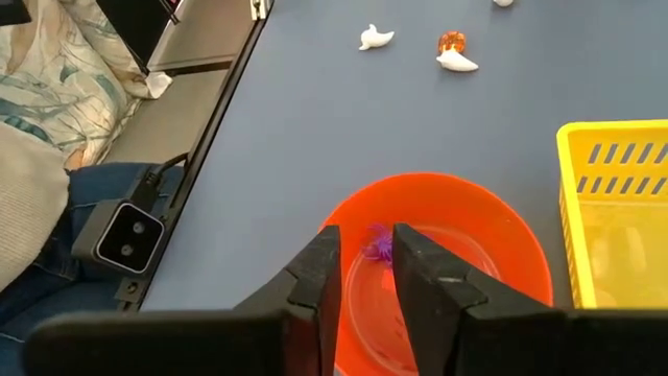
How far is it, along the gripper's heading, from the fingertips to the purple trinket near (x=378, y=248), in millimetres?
about 95 mm
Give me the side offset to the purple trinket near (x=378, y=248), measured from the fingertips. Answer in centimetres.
2 cm right
